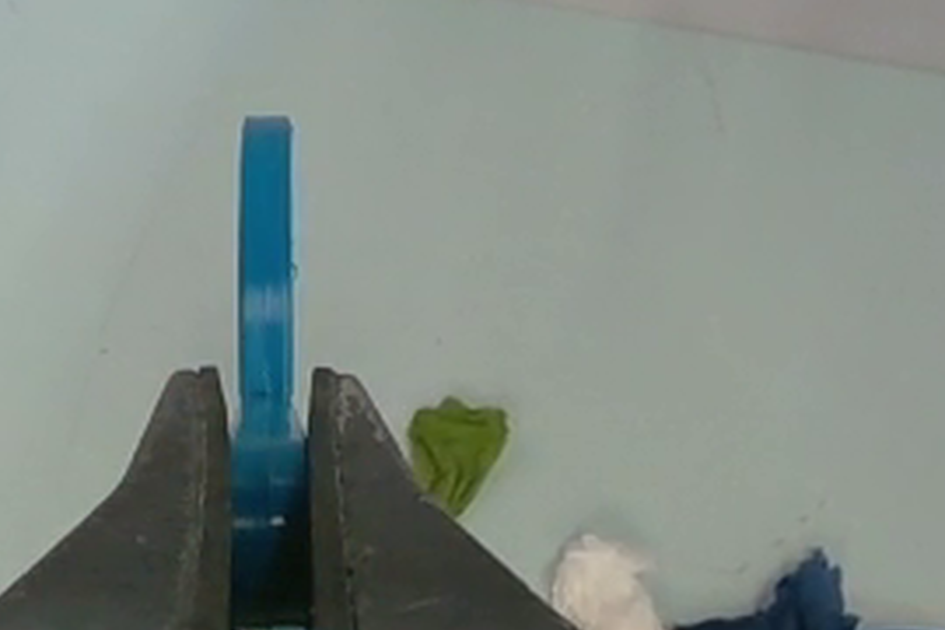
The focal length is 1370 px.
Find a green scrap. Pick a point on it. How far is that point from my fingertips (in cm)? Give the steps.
Where the fingertips would meet: pixel (277, 405), depth: about 14.9 cm
Green scrap: pixel (456, 435), depth: about 58.1 cm
Forward = object depth - fingertip depth = 58.1 - 14.9 = 43.2 cm
Right of the fingertips: about 7.2 cm
Down from the fingertips: about 6.2 cm
Distance = sqrt(forward^2 + right^2 + down^2) = sqrt(43.2^2 + 7.2^2 + 6.2^2) = 44.2 cm
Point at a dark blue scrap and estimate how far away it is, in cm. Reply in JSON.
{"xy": [806, 628], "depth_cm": 50.5}
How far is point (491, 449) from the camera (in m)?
0.576
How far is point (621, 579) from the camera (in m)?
0.535
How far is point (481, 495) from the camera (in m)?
0.566
